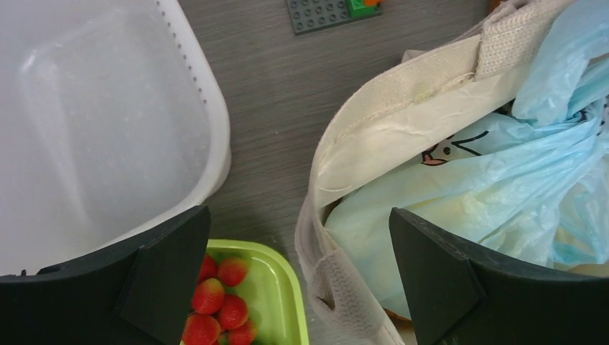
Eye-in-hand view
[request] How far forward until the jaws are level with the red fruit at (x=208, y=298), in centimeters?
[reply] 3.3 centimeters
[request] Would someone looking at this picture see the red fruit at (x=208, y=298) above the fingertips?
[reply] no
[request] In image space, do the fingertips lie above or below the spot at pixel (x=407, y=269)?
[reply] above
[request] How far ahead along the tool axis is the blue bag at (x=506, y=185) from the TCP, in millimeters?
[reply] 41 millimeters
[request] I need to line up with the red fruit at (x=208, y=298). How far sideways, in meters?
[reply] 0.104 meters left
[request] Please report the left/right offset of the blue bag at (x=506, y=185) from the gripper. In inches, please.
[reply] 5.3 inches right
